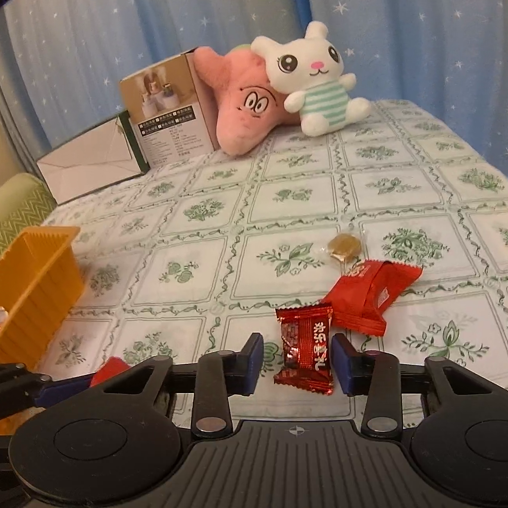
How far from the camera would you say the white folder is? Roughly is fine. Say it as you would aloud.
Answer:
Forty-three centimetres
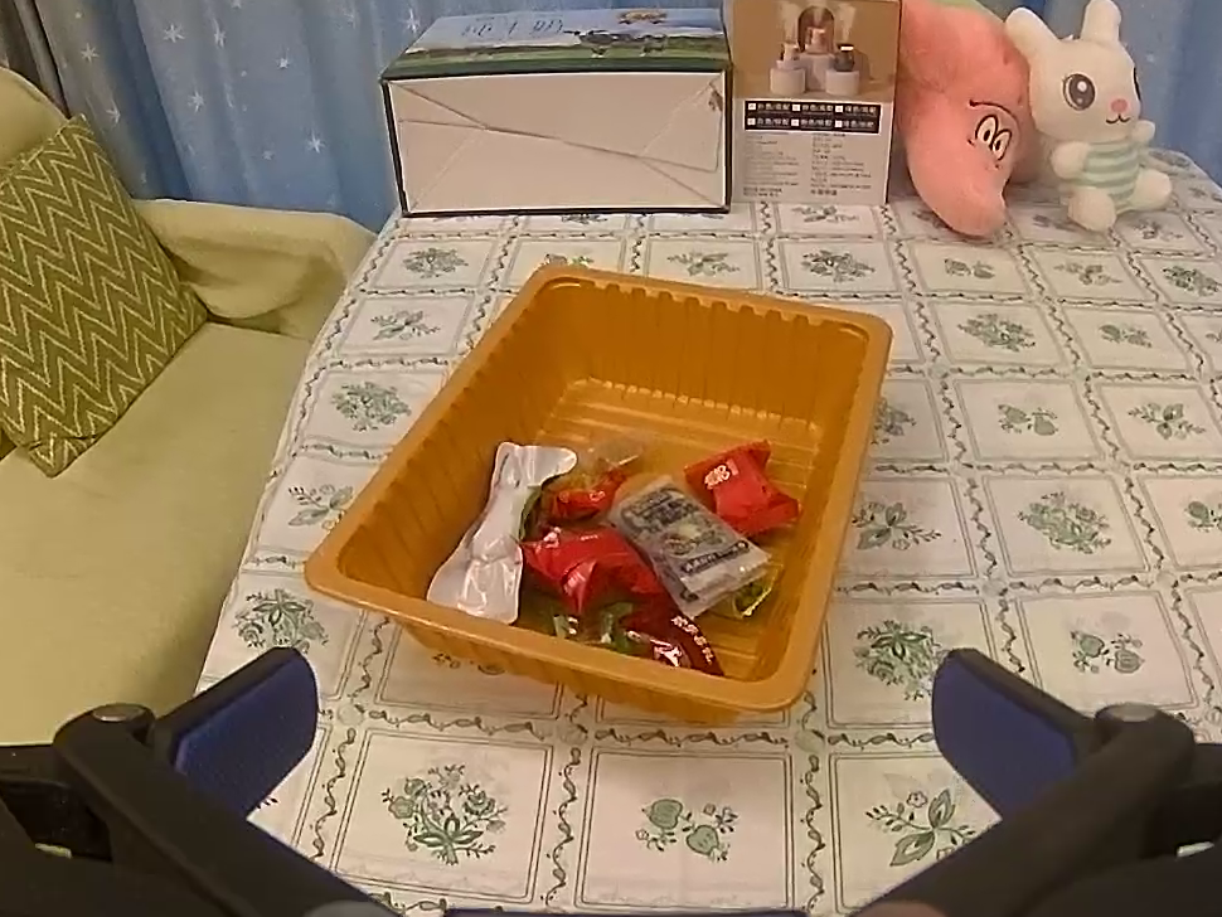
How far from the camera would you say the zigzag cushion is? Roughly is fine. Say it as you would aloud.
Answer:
One hundred two centimetres
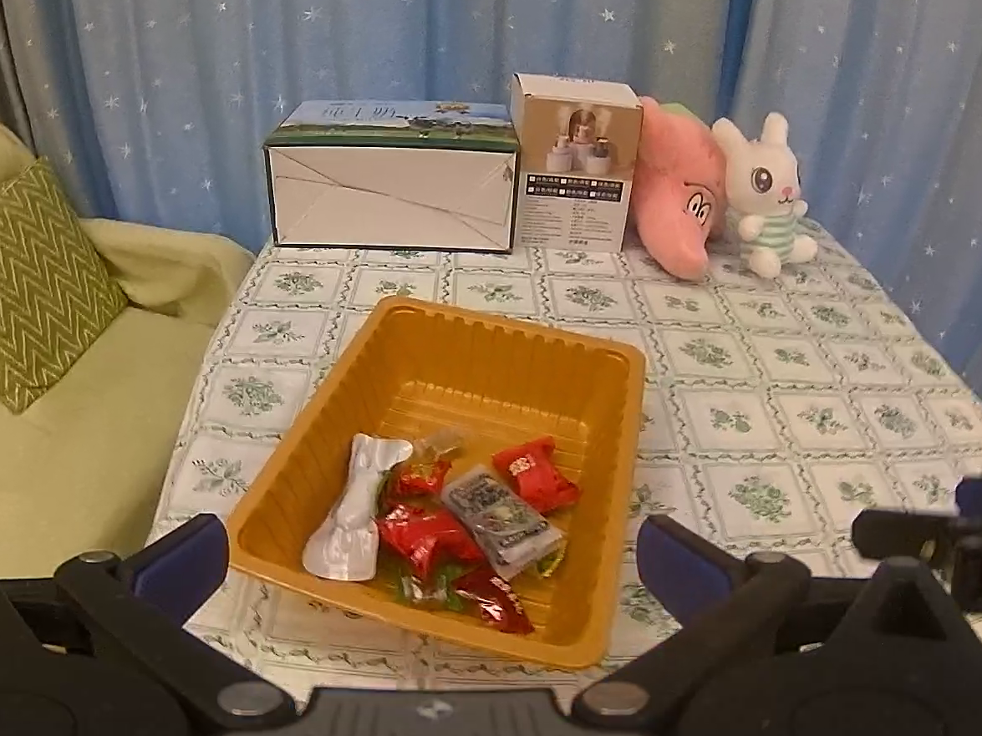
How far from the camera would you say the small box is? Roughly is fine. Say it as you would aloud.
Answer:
Sixty-six centimetres
